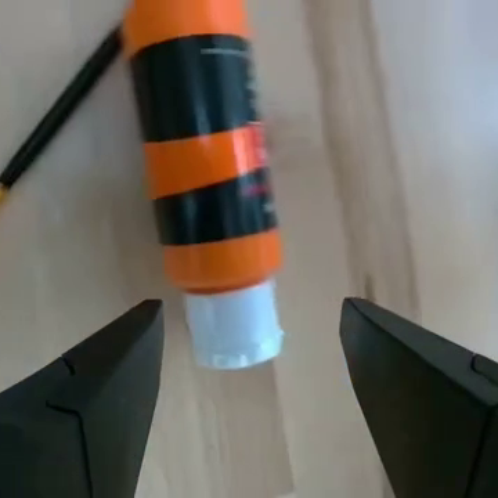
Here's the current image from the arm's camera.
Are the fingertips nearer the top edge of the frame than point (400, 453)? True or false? True.
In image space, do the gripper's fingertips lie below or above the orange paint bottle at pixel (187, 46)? The gripper's fingertips appear below the orange paint bottle at pixel (187, 46) in the 2D image.
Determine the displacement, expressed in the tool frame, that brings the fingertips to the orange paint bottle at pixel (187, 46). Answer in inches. The gripper should go 0.7 in left, 2.5 in up and 1.0 in forward.
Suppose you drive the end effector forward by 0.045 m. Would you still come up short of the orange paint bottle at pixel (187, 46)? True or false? false
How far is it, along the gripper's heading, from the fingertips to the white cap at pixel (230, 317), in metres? The white cap at pixel (230, 317): 0.015 m.
